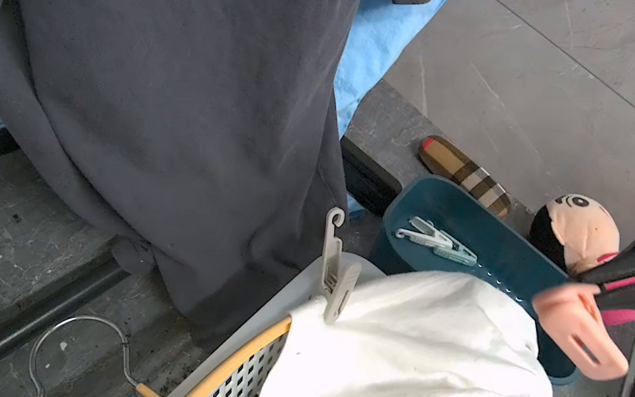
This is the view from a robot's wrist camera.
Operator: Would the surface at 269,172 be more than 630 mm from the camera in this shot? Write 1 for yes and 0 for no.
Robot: 0
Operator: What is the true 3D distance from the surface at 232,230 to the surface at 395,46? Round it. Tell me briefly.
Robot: The surface at 232,230 and the surface at 395,46 sit about 23 cm from each other.
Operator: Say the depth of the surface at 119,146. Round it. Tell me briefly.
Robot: The depth of the surface at 119,146 is 31 cm.
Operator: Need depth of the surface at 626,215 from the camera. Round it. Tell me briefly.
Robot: The z-distance from the camera to the surface at 626,215 is 65 cm.
